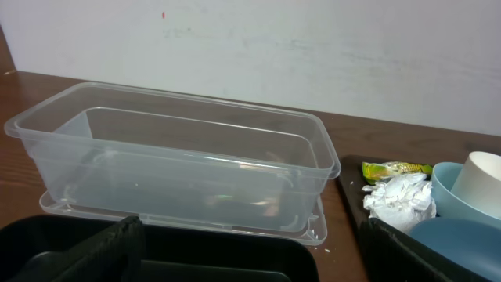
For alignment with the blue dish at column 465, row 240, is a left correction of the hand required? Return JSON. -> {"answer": false}
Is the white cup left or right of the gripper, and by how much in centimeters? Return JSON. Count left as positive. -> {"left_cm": -28.2}
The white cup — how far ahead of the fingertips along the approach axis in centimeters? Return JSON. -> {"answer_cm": 18.8}
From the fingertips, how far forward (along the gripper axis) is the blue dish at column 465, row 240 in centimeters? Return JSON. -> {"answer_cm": 13.4}
